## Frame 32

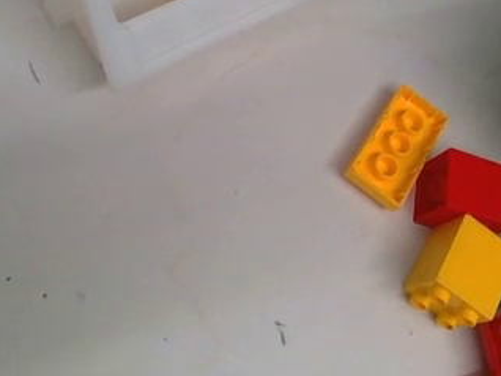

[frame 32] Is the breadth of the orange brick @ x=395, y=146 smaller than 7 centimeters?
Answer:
Yes.
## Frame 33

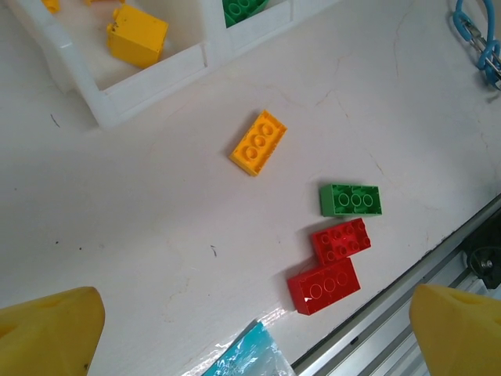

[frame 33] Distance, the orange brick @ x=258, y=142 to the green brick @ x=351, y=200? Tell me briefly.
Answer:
Close to 11.1 centimeters.
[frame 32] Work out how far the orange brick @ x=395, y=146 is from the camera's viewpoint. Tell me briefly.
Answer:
32.4 centimeters or so.
